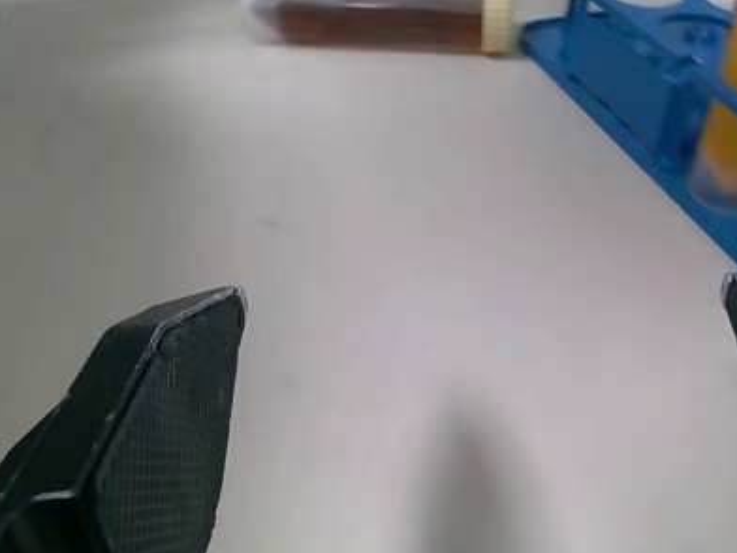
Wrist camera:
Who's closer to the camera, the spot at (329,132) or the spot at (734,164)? the spot at (734,164)
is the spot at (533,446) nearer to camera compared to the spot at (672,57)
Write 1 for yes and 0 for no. 1
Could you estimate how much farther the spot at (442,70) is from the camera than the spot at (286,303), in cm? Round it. 10 centimetres
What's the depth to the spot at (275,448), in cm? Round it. 17 centimetres
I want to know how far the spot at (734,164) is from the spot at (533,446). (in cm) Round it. 11 centimetres
